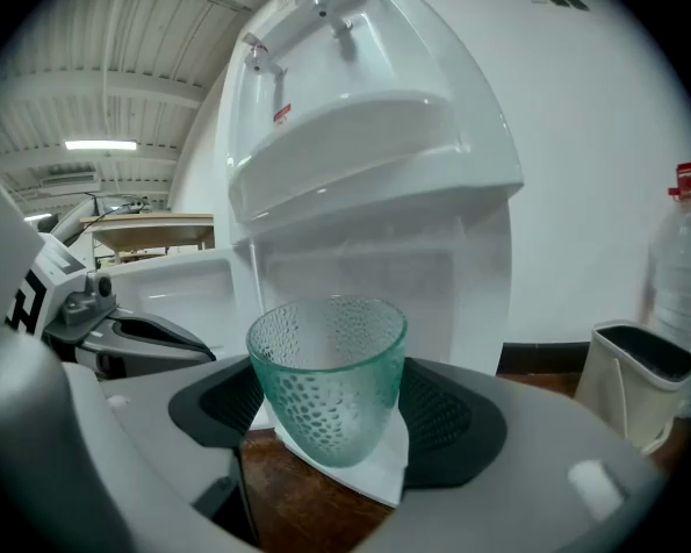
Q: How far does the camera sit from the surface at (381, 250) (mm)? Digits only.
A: 313
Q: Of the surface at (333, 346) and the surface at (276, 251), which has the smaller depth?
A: surface at (333, 346)
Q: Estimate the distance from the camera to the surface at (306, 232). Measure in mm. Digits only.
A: 183
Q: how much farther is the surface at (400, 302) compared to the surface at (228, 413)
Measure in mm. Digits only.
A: 268
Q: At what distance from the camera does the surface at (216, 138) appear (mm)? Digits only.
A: 655
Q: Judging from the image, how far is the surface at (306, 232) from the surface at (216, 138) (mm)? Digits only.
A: 1077
